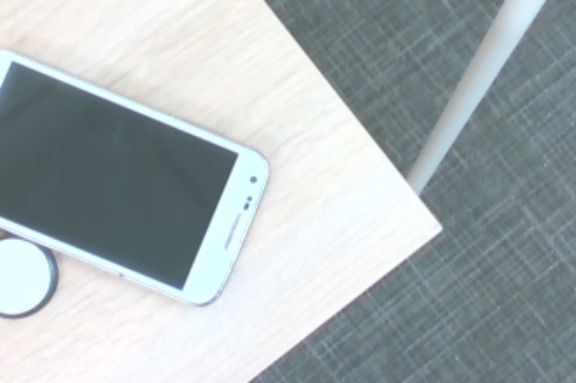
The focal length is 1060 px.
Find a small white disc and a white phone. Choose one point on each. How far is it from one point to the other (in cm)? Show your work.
Small white disc: pixel (14, 280), depth ≈ 42.9 cm
White phone: pixel (65, 163), depth ≈ 42.8 cm
Offset in the image plane ≈ 5.2 cm
Depth offset = 42.9 - 42.8 = 0.1 cm
Distance = √(offset in the image plane² + depth offset²) = √(5.2² + 0.1²) = 5.2 cm
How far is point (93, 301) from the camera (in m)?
0.432
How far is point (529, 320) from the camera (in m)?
1.137
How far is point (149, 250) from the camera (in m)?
0.427
